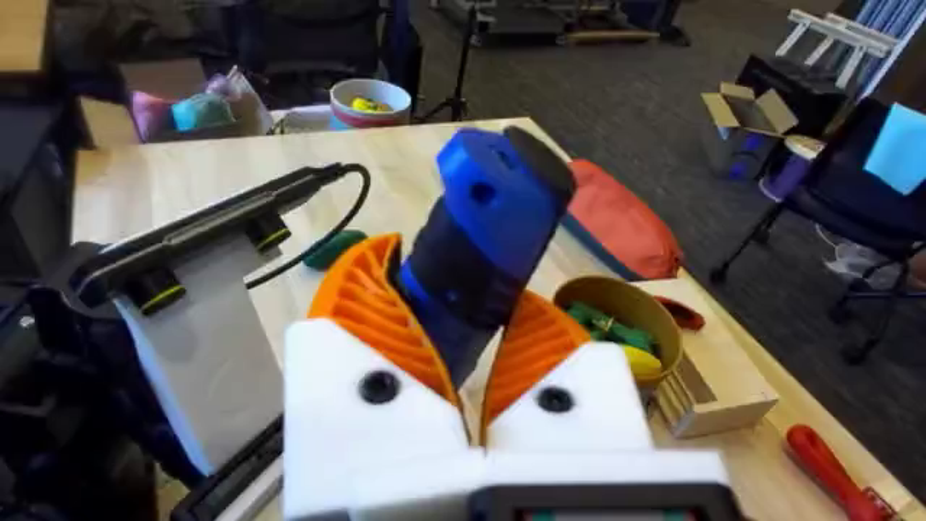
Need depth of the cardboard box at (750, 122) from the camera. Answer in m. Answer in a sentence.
In this image, the depth of the cardboard box at (750, 122) is roughly 3.0 m.
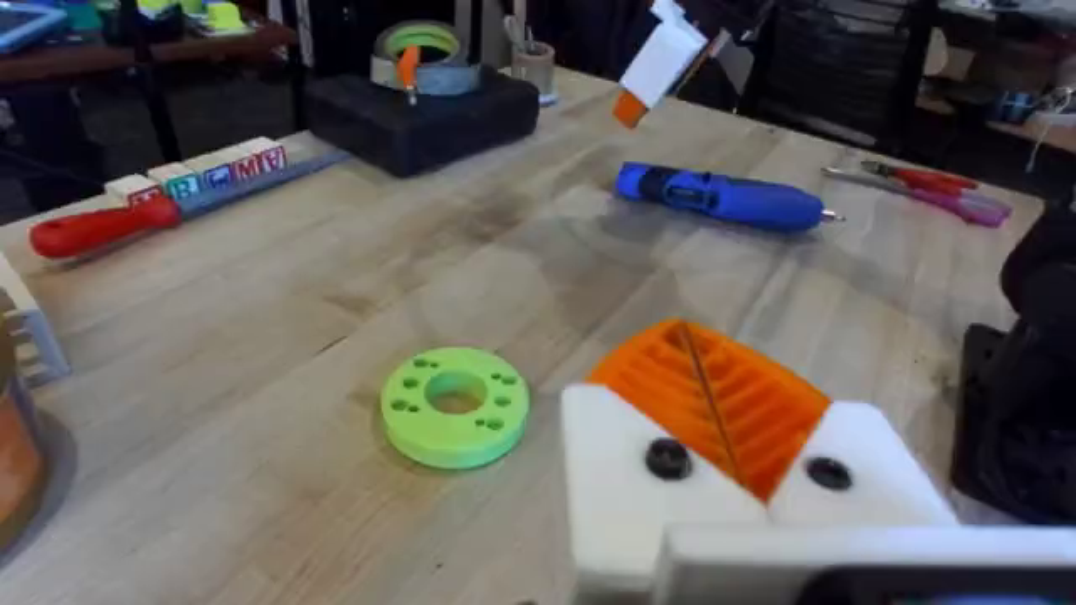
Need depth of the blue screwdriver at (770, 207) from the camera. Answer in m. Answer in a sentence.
In this image, the depth of the blue screwdriver at (770, 207) is roughly 0.6 m.
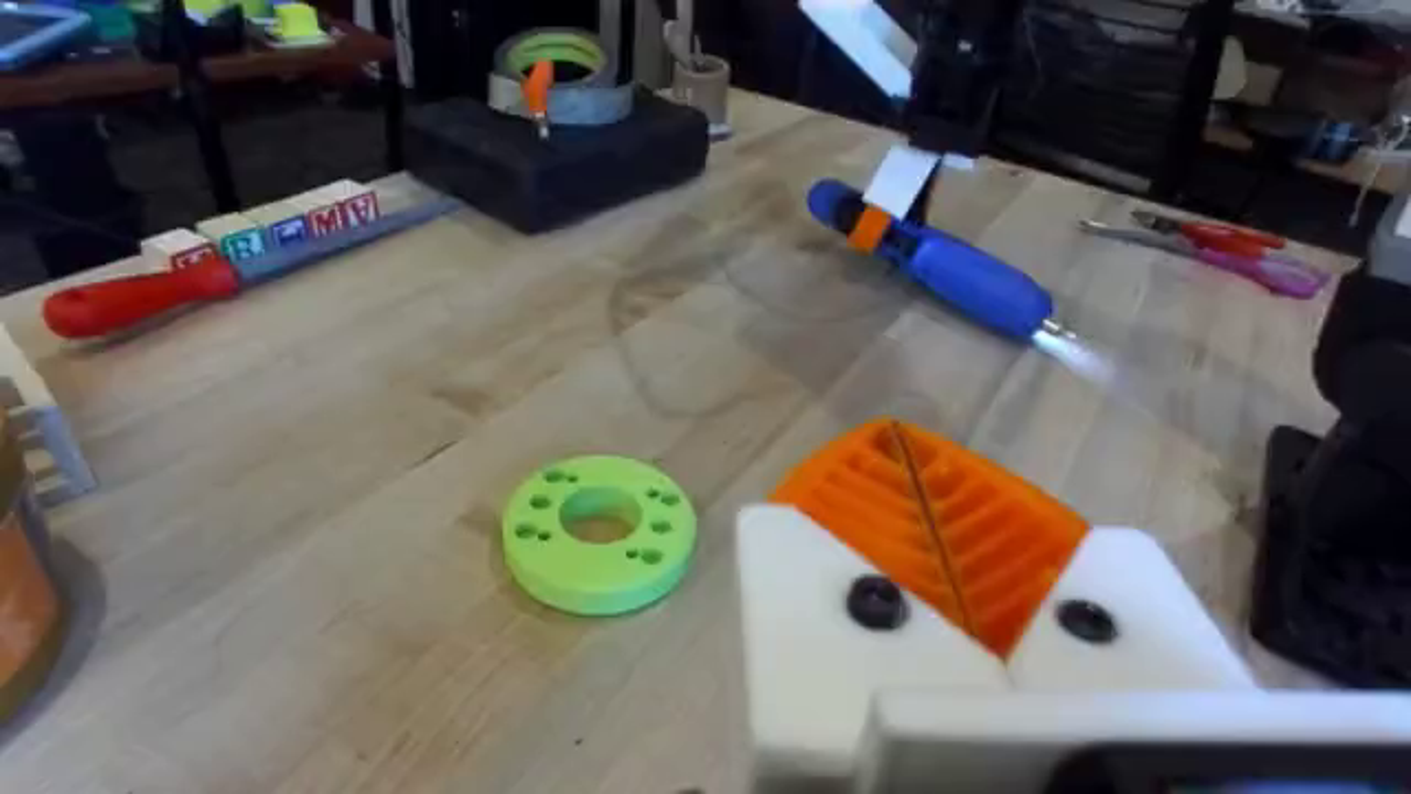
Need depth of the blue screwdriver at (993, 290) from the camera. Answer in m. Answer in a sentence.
In this image, the depth of the blue screwdriver at (993, 290) is roughly 0.6 m.
